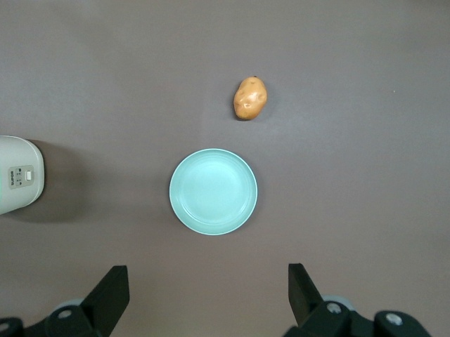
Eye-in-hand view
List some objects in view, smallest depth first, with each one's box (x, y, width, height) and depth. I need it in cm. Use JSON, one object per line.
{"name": "white kitchen appliance", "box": [0, 136, 44, 79], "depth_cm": 54.0}
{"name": "brown potato", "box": [233, 77, 34, 42], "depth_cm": 56.7}
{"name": "turquoise plate", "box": [169, 149, 88, 86], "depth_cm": 62.5}

